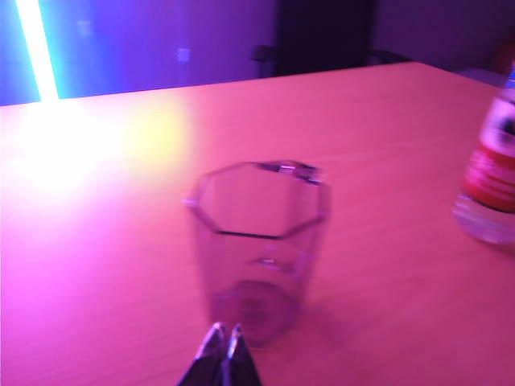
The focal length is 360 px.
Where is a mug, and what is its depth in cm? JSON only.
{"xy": [257, 250], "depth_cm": 18.8}
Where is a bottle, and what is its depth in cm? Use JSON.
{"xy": [491, 178], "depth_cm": 31.8}
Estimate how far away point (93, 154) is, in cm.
46.6
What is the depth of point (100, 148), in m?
0.481
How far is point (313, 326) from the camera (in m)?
0.260
